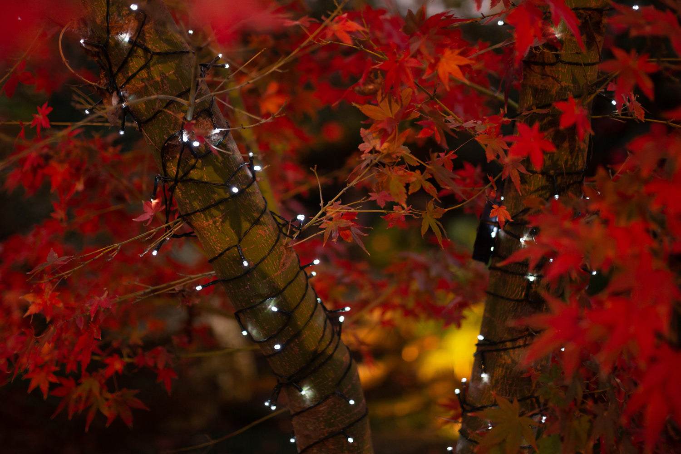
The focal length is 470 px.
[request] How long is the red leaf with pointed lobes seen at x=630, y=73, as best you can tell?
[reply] Approx. 7.5 cm.
